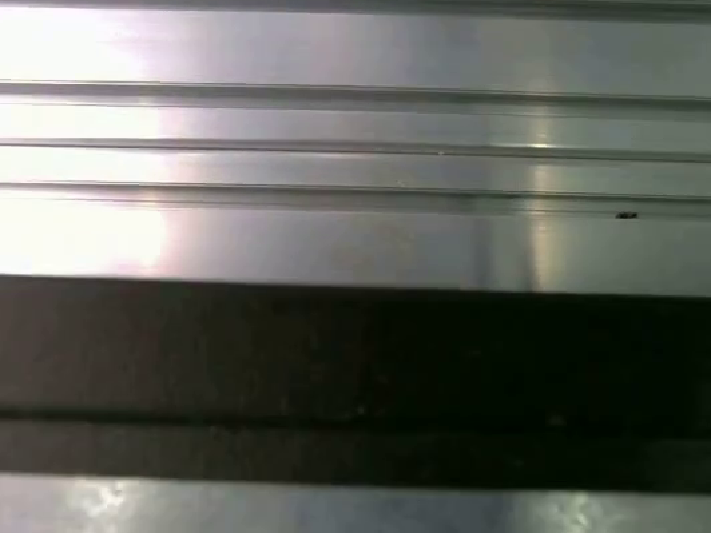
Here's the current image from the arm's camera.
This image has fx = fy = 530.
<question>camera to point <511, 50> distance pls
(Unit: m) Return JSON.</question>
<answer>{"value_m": 0.210}</answer>
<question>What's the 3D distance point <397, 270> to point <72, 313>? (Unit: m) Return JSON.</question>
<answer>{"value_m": 0.133}</answer>
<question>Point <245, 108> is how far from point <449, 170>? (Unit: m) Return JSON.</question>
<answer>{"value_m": 0.086}</answer>
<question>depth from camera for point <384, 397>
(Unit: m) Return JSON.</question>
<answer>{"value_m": 0.209}</answer>
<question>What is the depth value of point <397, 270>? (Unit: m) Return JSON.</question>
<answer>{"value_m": 0.216}</answer>
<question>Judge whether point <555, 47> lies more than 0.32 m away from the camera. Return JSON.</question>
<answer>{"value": false}</answer>
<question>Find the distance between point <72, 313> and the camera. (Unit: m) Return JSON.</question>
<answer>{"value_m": 0.213}</answer>
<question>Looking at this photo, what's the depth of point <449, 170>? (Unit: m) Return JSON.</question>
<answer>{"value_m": 0.215}</answer>
